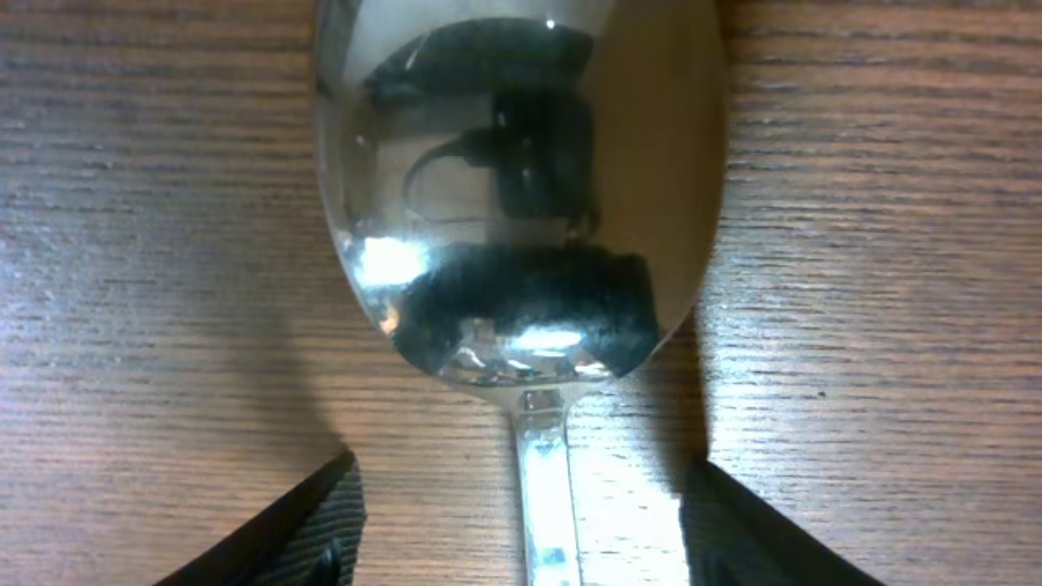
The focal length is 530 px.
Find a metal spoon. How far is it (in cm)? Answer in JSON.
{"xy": [523, 114], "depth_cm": 5.7}
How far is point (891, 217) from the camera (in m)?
0.070
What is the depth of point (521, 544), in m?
0.105
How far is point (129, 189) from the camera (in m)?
0.068
